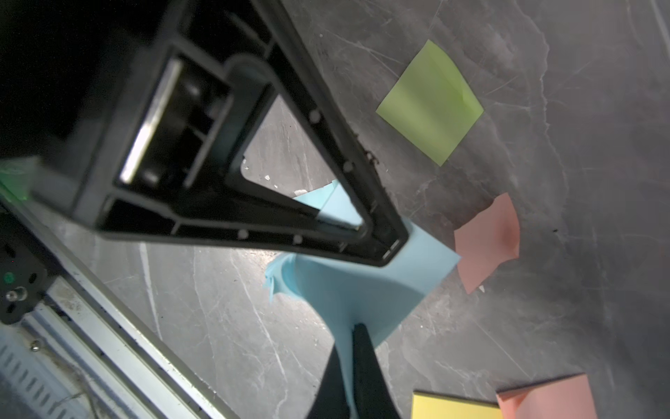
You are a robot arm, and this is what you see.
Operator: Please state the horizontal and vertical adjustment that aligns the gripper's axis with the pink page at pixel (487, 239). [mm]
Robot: right 120 millimetres and down 28 millimetres
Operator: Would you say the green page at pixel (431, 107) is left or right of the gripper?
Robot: right
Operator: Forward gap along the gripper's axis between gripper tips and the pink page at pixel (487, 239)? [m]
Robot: approximately 0.107 metres
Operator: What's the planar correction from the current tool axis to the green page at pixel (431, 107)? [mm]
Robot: right 73 millimetres and up 67 millimetres
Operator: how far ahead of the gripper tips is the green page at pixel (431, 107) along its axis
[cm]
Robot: approximately 15.9 centimetres
